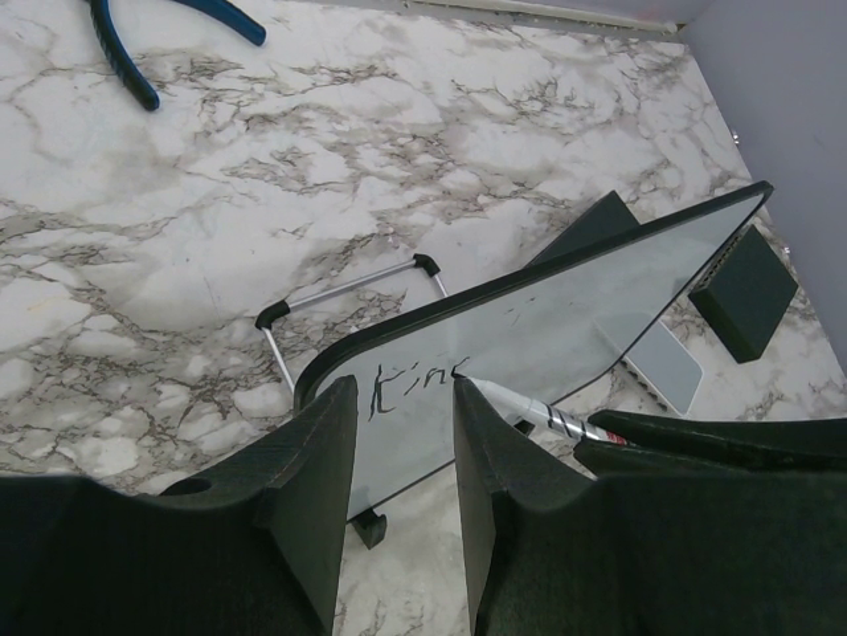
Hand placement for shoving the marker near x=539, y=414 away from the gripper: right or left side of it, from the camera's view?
left
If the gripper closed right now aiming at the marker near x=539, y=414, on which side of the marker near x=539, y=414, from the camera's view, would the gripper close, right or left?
left
